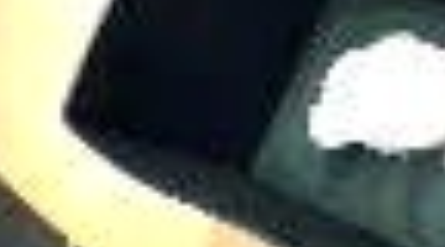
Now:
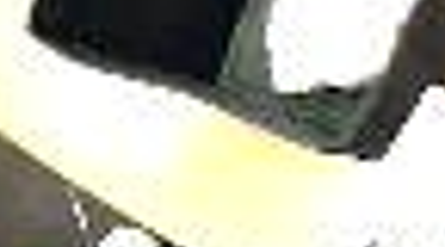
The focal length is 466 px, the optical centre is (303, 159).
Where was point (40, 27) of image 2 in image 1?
[74, 112]
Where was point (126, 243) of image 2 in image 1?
out of view
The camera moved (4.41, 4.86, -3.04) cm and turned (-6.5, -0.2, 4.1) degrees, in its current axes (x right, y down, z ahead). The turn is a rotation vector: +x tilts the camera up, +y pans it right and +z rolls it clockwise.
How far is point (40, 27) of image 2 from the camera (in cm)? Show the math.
In image 1: (74, 112)
Lens distortion: too large to triangulate
Depth ≈ 33.5 cm
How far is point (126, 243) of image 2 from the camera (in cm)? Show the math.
In image 1: out of view, so can't triangulate
Depth ≈ 123.8 cm
